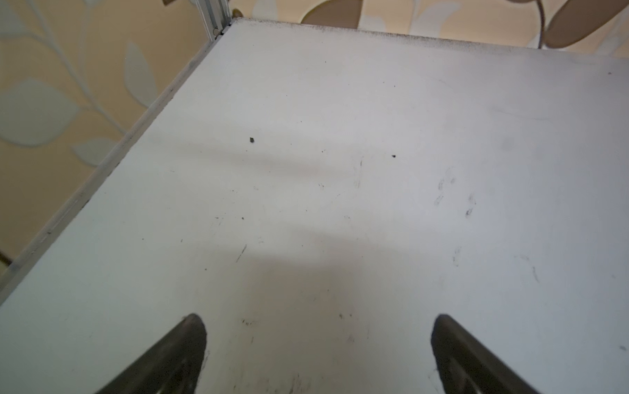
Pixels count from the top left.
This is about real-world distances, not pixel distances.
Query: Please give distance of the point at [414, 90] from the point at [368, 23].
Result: My estimate is 17.9 centimetres.
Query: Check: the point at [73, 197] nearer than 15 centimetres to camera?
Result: no
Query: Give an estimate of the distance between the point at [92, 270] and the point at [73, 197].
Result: Best guess: 12.4 centimetres.
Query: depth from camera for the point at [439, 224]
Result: About 18.4 centimetres.
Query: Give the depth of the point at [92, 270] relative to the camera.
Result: Close to 17.3 centimetres.
